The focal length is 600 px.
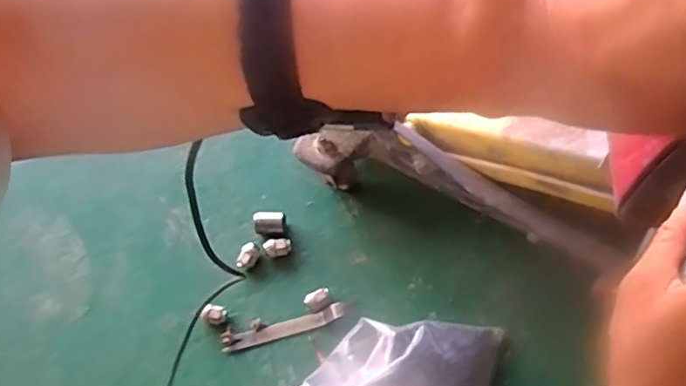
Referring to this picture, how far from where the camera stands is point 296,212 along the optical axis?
0.861 meters

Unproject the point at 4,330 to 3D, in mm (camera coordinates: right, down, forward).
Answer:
(-419, 177, 824)

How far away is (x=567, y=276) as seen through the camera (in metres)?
0.748

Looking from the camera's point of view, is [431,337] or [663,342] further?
[431,337]

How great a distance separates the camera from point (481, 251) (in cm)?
80.0

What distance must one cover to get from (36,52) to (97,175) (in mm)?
717

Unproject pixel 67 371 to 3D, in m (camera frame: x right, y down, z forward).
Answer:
(-0.338, 0.225, 0.798)

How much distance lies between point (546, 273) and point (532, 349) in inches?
4.09

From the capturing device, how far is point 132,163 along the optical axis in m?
0.923

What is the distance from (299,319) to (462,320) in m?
0.213

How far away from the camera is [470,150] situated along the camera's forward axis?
722 mm

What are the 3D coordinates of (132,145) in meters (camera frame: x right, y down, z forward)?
(-0.088, -0.020, 0.279)

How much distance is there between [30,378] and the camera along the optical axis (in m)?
0.800

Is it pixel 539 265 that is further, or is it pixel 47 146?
pixel 539 265

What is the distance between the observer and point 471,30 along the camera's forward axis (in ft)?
0.732

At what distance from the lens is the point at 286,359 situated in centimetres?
77.8

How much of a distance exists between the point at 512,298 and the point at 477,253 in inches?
3.06

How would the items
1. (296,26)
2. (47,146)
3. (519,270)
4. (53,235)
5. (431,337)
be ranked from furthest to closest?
1. (53,235)
2. (519,270)
3. (431,337)
4. (47,146)
5. (296,26)

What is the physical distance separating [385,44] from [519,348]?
604mm

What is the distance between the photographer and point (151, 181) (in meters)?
0.910

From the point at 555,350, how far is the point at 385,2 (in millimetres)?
610

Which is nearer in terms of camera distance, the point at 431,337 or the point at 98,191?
the point at 431,337

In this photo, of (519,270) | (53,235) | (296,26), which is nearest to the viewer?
(296,26)
